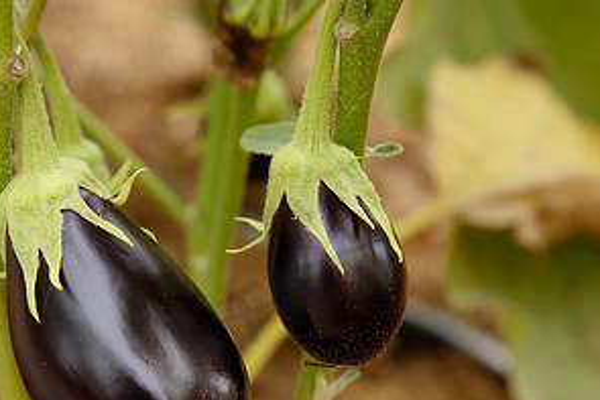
What's the z-distance of the spiky calyx sepal seen at [306, 183] from the camera? Tell me briefly. The spiky calyx sepal seen at [306, 183] sits about 61.6 cm away.
